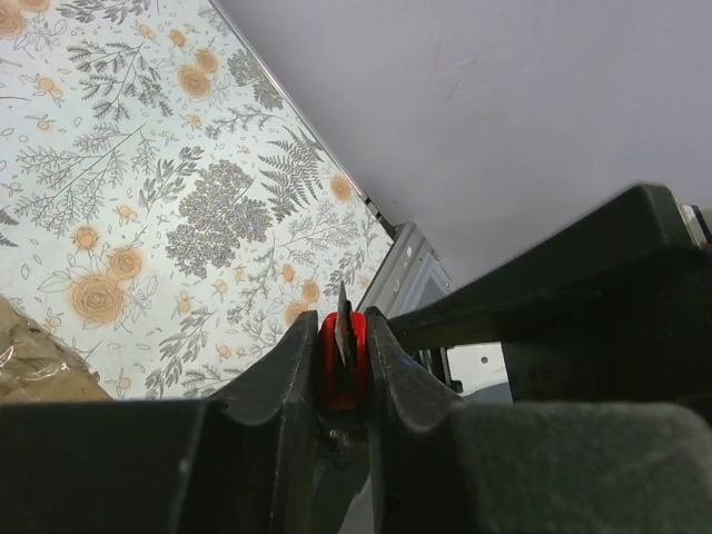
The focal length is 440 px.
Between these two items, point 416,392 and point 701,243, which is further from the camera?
point 701,243

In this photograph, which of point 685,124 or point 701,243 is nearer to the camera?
point 701,243

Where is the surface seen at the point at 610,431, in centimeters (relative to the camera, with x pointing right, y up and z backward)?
(2.0, -1.2, -3.2)

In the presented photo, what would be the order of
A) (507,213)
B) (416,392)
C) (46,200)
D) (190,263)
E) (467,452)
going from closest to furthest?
(467,452) < (416,392) < (46,200) < (190,263) < (507,213)

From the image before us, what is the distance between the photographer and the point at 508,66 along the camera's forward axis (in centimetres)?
50.7

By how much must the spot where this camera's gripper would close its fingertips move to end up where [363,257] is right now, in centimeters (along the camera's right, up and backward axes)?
(2.5, 3.8, -48.9)

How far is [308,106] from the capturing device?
2.123 feet

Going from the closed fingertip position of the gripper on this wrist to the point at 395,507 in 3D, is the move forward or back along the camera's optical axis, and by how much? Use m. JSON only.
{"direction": "back", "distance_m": 0.085}

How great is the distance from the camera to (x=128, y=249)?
0.41 m

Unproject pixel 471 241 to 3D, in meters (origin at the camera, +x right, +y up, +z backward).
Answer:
(0.198, 0.047, -0.699)

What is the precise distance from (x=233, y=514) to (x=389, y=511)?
3.3cm

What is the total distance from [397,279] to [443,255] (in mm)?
114

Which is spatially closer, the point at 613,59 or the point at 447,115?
the point at 613,59

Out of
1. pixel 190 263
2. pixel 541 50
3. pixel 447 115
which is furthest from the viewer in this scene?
pixel 447 115

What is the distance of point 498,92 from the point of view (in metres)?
0.53

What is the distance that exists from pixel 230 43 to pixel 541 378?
56.2 cm

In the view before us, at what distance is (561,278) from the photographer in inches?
5.48

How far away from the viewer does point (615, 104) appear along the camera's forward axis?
0.49m

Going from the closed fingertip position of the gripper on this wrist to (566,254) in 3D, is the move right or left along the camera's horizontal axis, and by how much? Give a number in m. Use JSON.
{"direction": "right", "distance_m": 0.072}

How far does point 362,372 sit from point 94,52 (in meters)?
0.47

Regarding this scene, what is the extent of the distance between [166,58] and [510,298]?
0.49m

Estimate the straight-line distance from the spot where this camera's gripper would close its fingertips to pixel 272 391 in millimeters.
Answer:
69

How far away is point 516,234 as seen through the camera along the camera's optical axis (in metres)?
0.65

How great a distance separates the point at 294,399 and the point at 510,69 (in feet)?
1.78

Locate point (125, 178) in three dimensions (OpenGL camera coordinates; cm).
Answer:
(-21.6, 9.0, -42.1)

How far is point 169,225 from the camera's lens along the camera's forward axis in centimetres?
44.1

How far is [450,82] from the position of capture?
547 mm
